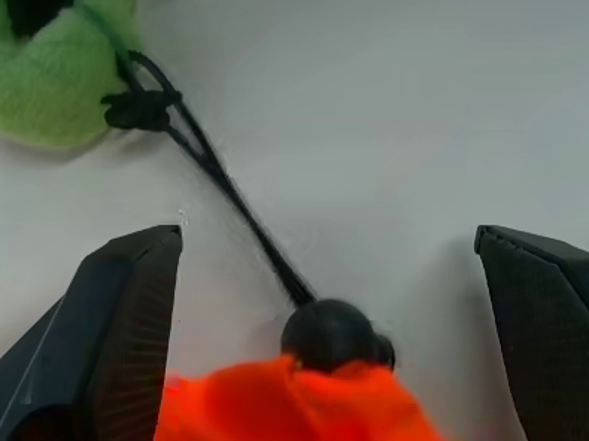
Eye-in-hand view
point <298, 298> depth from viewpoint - 11.3 centimetres.
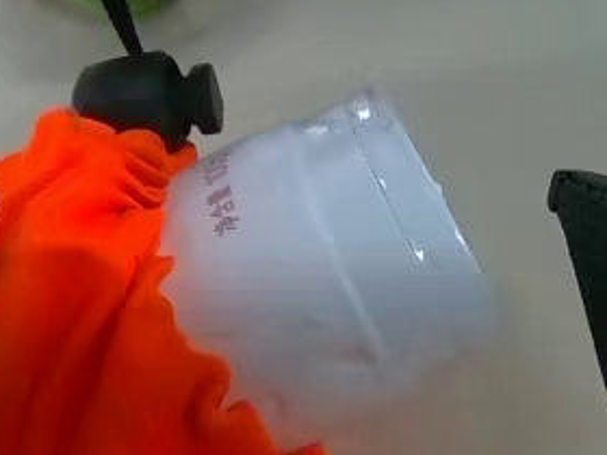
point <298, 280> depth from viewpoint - 9.6 centimetres.
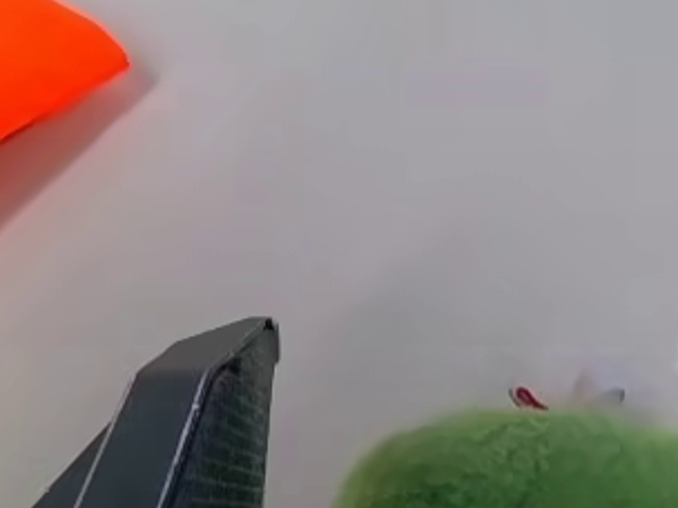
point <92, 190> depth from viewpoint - 19.9 centimetres.
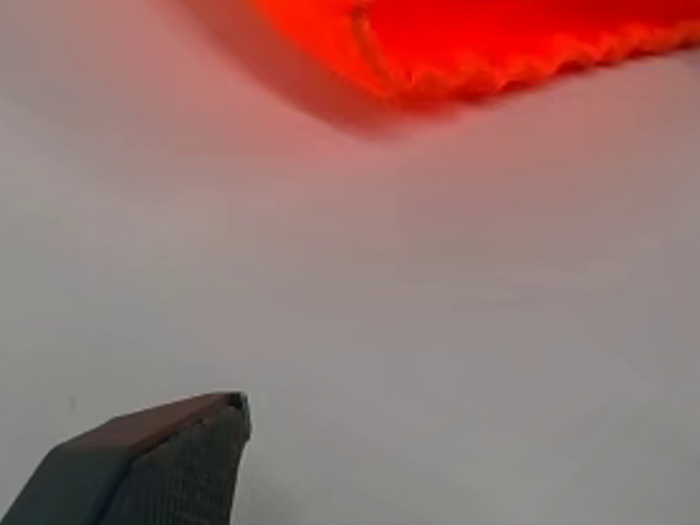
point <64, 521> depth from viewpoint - 7.0 centimetres.
